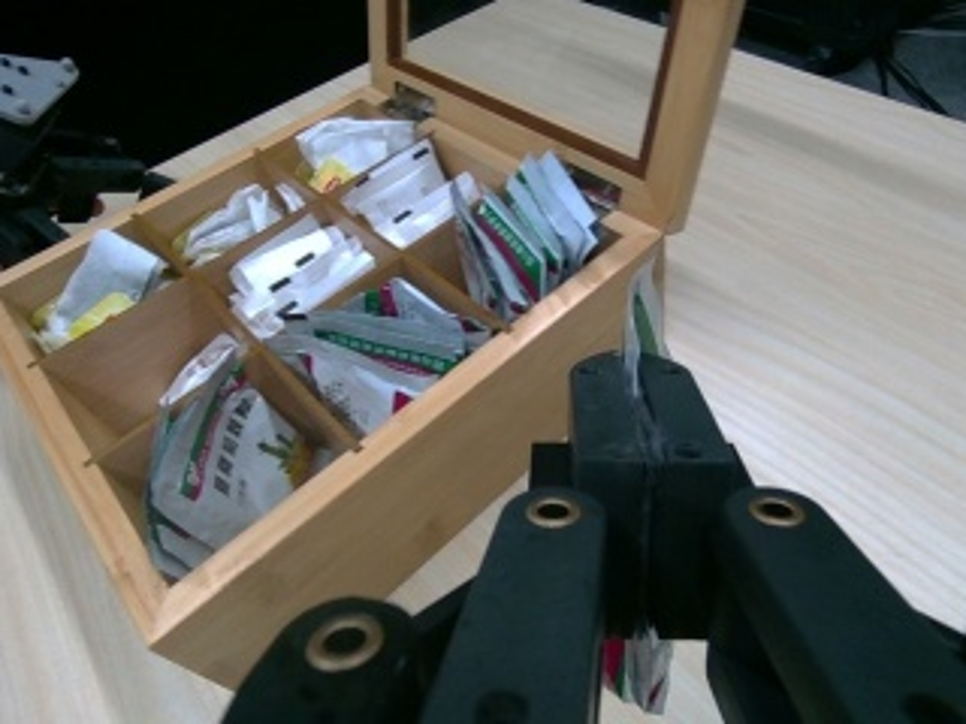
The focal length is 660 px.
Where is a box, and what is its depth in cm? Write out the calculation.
Pixel: (415, 478)
Edges: (80, 514), (731, 45)
Size in pixels = √((731 − 80)² + (514 − 45)²) = 802 px
True size ≈ 28.2 cm
Distance = focal length × true size / size in pixels = 660 × 28.2 / 802 = 23.2 cm
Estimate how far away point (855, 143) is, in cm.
43.1
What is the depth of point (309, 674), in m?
0.053
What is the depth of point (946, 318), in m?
0.328
